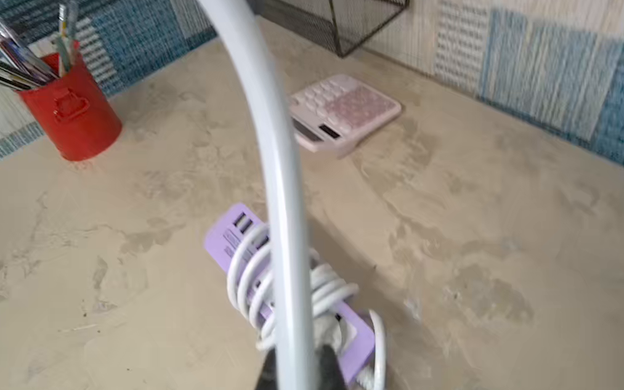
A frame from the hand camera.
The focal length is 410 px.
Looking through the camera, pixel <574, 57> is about 41.1 centimetres away.
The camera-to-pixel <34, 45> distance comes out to 63.3 centimetres.
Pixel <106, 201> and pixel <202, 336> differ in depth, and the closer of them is pixel <202, 336>.
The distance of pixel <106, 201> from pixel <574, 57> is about 54.6 centimetres.
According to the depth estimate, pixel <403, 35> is 56.8 centimetres from the camera.
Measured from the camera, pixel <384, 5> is 53.6 centimetres away.
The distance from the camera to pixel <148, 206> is 49.5 centimetres.
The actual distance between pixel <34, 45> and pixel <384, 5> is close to 55.5 centimetres.
